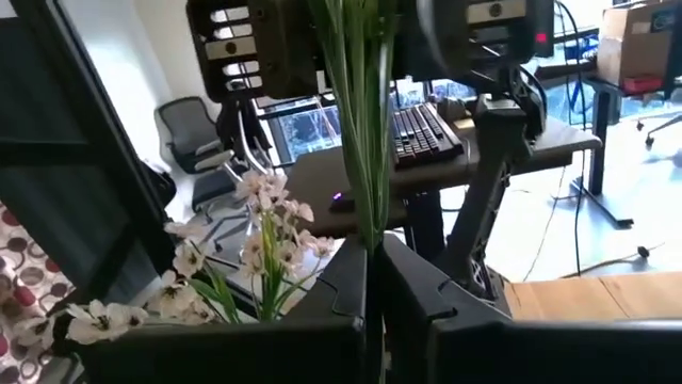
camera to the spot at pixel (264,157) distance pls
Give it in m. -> 2.59
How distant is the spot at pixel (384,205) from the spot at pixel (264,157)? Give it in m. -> 2.57
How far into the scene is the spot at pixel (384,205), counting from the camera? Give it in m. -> 0.11
